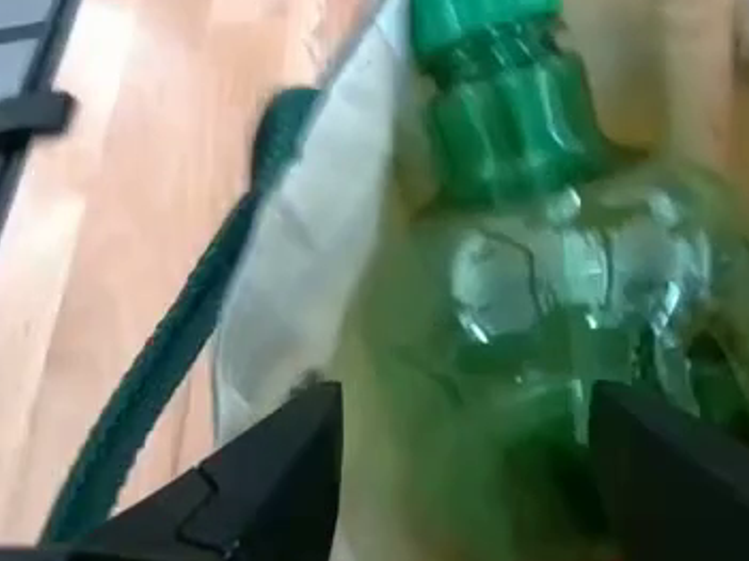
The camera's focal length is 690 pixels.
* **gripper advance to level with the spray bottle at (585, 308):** 0.9 centimeters
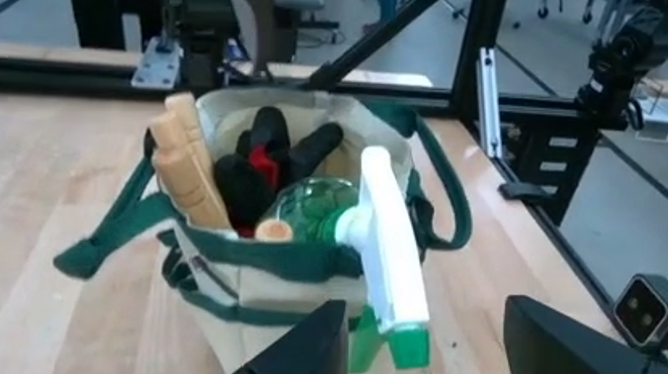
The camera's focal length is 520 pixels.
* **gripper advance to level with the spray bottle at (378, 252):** 8.4 centimeters
